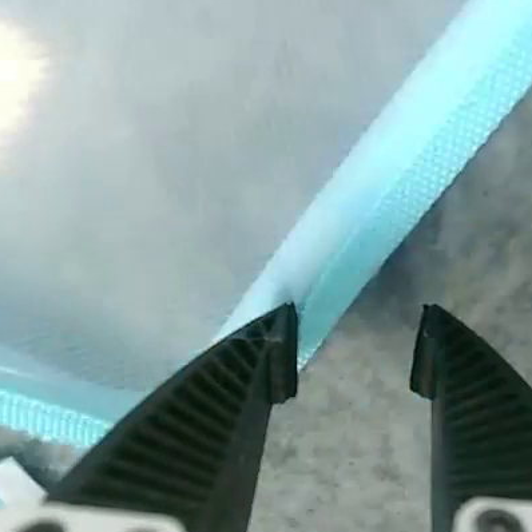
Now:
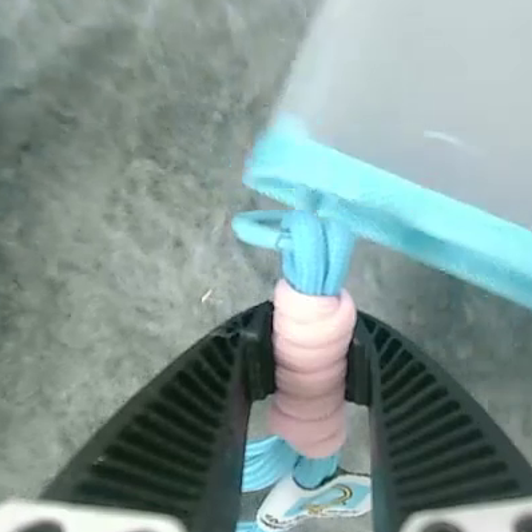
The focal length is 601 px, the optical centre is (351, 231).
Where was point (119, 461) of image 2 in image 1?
on the gripper
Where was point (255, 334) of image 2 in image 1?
on the gripper
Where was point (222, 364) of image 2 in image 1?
on the gripper
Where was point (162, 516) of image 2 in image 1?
on the gripper
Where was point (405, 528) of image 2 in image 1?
on the gripper
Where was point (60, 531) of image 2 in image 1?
on the gripper
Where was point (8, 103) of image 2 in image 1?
out of view
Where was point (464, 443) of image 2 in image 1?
on the gripper
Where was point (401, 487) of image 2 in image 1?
on the gripper
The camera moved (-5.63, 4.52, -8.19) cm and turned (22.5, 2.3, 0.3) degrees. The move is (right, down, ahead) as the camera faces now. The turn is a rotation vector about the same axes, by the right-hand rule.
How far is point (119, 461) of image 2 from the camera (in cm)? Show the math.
Same point in image 1: it moves with the camera, so can't triangulate
Depth by eye ~ 8.4 cm
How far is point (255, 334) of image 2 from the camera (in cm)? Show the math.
Same point in image 1: it moves with the camera, so can't triangulate
Depth by eye ~ 11.8 cm
